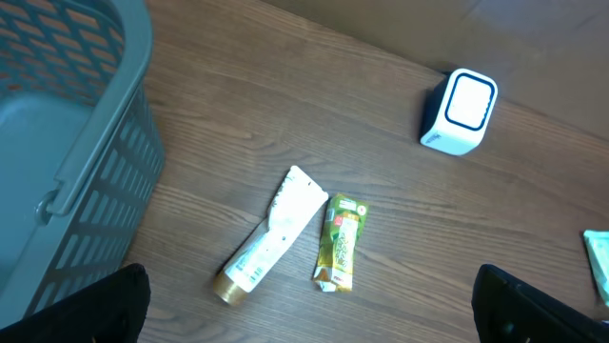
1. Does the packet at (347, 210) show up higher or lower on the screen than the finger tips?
higher
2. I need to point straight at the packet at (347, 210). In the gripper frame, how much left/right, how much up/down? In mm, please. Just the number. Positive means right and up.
(61, -178)
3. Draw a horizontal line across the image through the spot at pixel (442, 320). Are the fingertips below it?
no
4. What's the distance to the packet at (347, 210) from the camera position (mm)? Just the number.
456
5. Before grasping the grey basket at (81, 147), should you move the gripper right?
no
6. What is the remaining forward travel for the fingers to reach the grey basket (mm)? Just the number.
111
